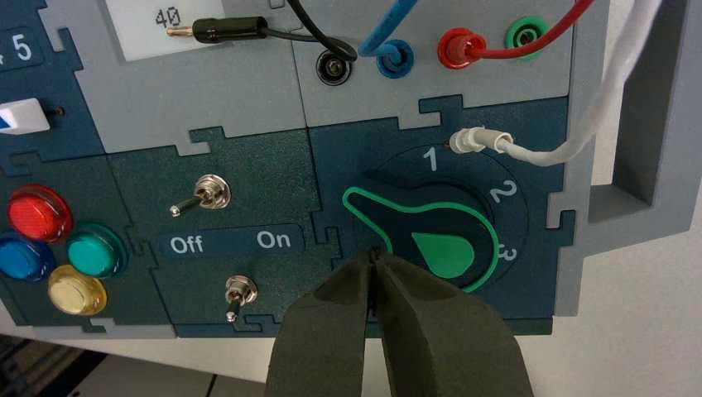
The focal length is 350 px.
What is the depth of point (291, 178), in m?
0.155
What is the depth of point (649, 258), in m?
0.236
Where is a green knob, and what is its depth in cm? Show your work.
Location: (444, 255)
Edges: (350, 188), (497, 264)
Size in the image = √((497 − 350)² + (264 − 188)²) = 165 px
Actual size ≈ 6.3 cm
Distance = focal length × actual size / size in the image = 350 × 6.3 / 165 = 13.4 cm
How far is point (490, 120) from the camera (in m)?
0.135
